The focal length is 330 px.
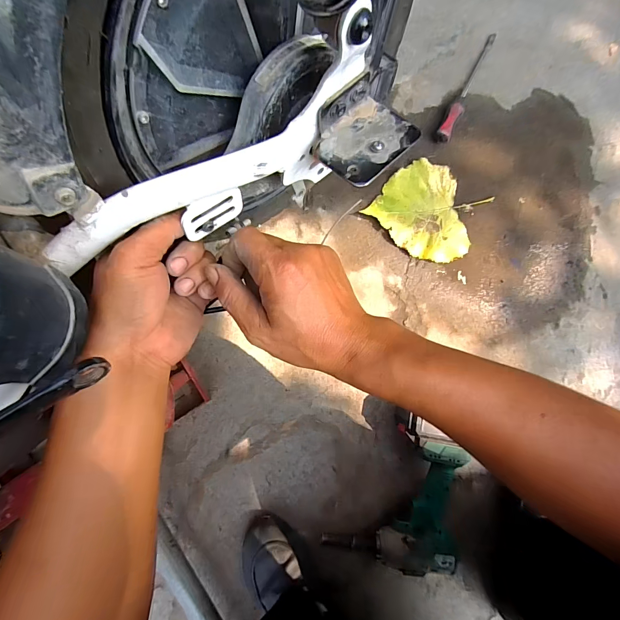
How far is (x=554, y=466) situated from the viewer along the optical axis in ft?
0.63

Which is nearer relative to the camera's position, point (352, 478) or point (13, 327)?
point (13, 327)

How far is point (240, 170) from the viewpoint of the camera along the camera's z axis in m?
0.23

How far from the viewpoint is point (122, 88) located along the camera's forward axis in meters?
0.22

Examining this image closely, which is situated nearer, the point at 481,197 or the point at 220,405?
the point at 220,405

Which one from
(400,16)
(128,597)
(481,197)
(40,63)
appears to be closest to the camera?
(40,63)

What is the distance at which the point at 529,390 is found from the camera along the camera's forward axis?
0.21 metres

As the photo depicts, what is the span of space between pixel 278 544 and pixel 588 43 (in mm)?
1133

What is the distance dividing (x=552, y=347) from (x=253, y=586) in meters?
0.62

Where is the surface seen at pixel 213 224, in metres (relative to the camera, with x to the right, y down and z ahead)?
(-0.076, -0.068, 0.264)

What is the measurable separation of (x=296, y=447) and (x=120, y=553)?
356 millimetres

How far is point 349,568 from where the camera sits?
20.20 inches

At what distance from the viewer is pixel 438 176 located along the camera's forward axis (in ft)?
2.06

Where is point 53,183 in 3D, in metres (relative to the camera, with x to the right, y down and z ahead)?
(-0.143, -0.070, 0.185)

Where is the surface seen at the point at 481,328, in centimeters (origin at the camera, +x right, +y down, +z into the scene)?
(31.0, 3.4, 59.9)

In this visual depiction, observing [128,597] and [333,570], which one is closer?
[128,597]

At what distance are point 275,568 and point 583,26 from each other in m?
1.19

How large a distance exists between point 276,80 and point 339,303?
15.6 centimetres

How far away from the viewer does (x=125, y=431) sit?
0.22m

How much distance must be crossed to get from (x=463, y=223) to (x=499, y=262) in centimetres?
9.8

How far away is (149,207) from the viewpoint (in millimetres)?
218

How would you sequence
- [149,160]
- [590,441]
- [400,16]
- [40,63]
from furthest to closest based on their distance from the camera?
[400,16]
[149,160]
[590,441]
[40,63]

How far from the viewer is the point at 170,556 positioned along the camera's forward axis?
0.46 meters
